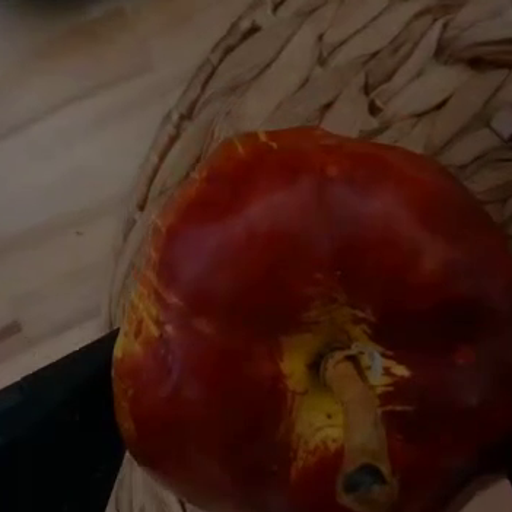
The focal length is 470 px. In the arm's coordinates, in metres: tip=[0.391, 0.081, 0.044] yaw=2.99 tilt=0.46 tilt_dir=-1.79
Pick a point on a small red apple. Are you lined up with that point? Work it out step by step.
Small red apple: pixel (318, 321)
Where the gripper would land: (312, 349)
Error right in the image ≈ -0.004 m
Error up in the image ≈ 0.006 m
Image right, in the arm's axes = (cos(yaw), sin(yaw)) = (cos(2.99), sin(2.99)) = (-0.989, 0.151)
Image up, in the arm's axes = (-sin(yaw), cos(yaw)) = (-0.151, -0.989)
Move = error right × image right + error up × image up = -0.004 × (-0.989, 0.151) + 0.006 × (-0.151, -0.989) = (0.003, -0.007) m
Goal = tip + move = (0.391, 0.081) + (0.003, -0.007) = (0.394, 0.074) m
Distance to move = √(0.003² + (-0.007)²) = 0.008 m
Lined up (within 0.02 m)? 0.008 < 0.02, so yes
